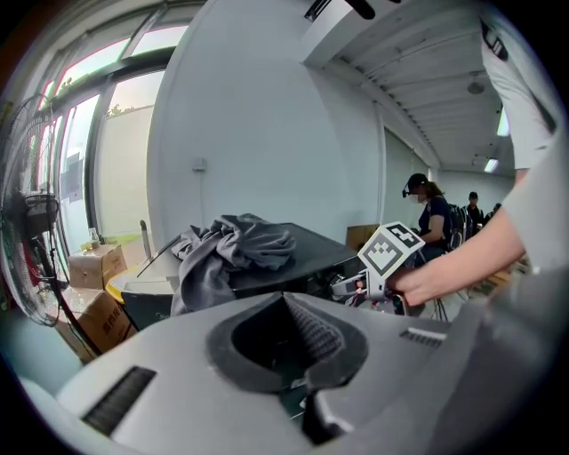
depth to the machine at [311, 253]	36cm
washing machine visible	No
